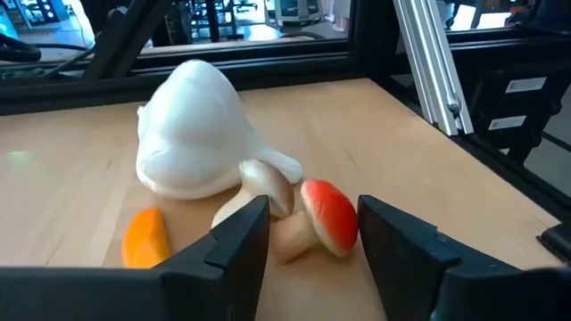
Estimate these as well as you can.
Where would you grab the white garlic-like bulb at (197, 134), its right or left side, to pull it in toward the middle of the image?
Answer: Right.
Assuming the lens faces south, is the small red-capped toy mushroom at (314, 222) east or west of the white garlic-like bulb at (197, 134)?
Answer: West.
